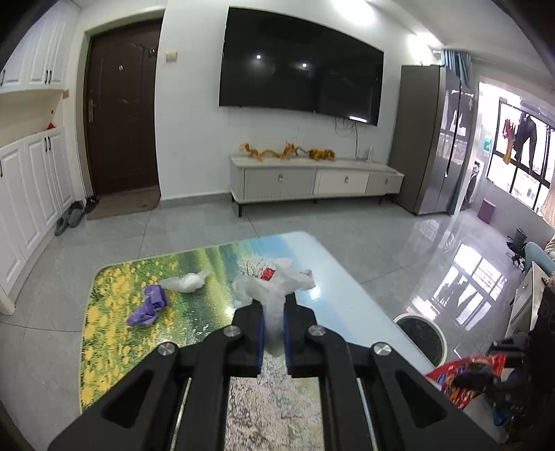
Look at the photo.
Q: Between the white-rimmed trash bin @ 421,338 and the surface at 239,64, what's the distance? (Unit: centimetres) Number only.
A: 188.5
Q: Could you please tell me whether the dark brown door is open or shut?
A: The dark brown door is shut.
Q: How much distance lies between the table @ 350,305 and the purple bag @ 149,305, point to point? (Unit: centimetres) Number only.
A: 37.5
Q: Nearer to camera: the white-rimmed trash bin @ 421,338, or the table @ 350,305?
A: table
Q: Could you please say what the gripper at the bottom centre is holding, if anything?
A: It appears to be holding a crumpled, white, thin item that looks like a plastic bag or tissue.
Q: Figure out the depth difference between the TV cabinet @ 312,183 and the closer crumpled white plastic bag @ 273,289
(Unit: centimetres) Number only.
A: 157.8
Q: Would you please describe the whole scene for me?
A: This is a bright room with white walls and a shiny grey tiled floor, with a large screen on the far wall above a low white cabinet. In front is a table with a colourful, glossy top and a few crumpled items on it. There is also a brown door, white cupboards on the left, and a tall grey appliance and a window on the right.
